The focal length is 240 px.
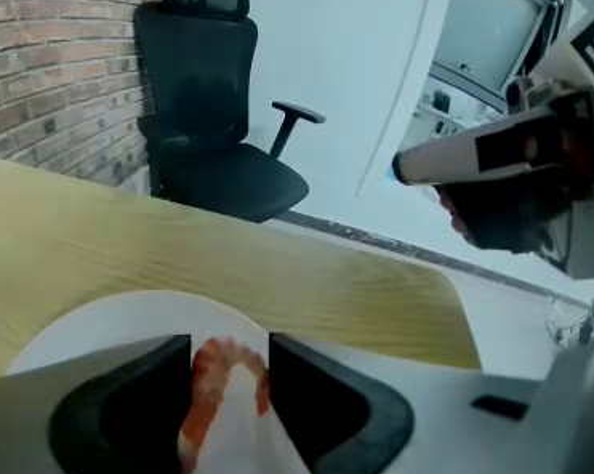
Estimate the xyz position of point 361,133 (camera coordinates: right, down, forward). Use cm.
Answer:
(34.0, -51.1, 118.5)

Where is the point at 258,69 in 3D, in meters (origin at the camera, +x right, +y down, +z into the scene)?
(-0.142, -0.782, 0.971)

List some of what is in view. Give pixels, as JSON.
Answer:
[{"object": "curled orange shrimp", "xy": [221, 378]}]

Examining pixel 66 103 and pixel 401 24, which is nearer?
pixel 66 103

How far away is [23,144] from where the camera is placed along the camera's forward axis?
0.986 feet

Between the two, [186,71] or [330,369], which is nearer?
[330,369]

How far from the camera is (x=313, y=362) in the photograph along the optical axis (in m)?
0.077

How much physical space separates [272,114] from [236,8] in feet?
1.690

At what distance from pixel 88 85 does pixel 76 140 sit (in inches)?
6.75

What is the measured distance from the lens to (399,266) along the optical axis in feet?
0.740

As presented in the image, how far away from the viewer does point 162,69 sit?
624 millimetres

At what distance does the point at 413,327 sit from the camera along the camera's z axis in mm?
179

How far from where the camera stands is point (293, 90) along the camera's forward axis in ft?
3.429

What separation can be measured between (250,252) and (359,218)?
1443 mm

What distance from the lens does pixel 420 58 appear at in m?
0.920

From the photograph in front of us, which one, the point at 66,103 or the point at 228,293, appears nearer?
the point at 228,293

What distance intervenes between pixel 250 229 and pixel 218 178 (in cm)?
65.2

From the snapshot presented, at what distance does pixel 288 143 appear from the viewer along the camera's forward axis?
122.2cm
